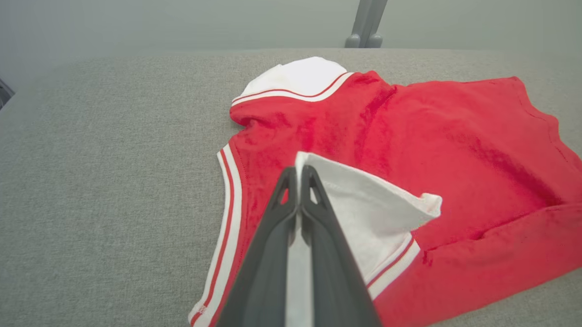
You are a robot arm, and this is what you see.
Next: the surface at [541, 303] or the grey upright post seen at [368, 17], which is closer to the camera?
The surface at [541, 303]

